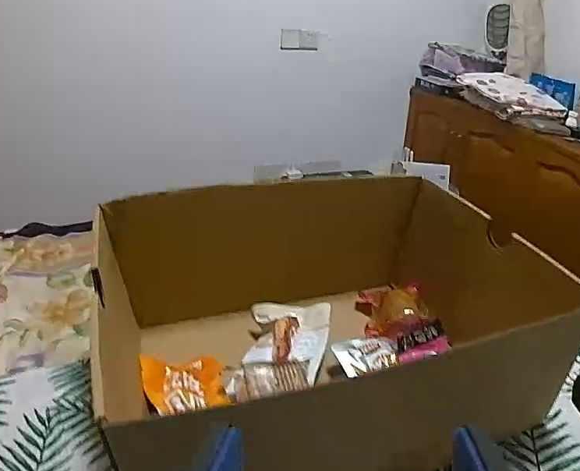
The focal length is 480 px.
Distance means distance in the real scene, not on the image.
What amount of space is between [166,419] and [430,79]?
222.5cm

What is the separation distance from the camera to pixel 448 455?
0.929ft

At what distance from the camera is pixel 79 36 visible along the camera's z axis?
5.320 ft

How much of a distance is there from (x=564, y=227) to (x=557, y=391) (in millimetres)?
1396

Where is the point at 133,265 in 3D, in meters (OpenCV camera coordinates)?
(-0.134, 0.022, 0.396)

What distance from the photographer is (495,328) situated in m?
0.362

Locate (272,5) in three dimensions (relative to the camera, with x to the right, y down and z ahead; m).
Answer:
(-0.096, -0.970, 1.856)

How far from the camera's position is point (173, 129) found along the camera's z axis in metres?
1.946

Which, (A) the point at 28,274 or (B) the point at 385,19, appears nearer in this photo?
(A) the point at 28,274

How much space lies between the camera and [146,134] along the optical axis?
1909mm

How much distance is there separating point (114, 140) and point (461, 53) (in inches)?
60.29

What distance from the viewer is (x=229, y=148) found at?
6.818ft

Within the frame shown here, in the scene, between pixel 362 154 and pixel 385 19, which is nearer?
pixel 385 19

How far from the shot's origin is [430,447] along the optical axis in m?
0.265

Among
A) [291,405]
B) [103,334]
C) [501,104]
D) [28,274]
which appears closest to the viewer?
[291,405]

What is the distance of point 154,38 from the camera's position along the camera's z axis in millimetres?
1745

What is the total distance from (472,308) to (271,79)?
179.5cm

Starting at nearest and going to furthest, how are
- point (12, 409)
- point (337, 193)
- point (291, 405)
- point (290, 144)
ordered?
point (291, 405), point (12, 409), point (337, 193), point (290, 144)

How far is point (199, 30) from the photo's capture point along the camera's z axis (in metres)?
1.799

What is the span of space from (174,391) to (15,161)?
1788 mm

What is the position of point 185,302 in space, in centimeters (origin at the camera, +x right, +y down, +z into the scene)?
(-9.5, 5.9, 42.8)

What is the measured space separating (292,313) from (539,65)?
79.00 inches

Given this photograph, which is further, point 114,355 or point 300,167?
point 300,167
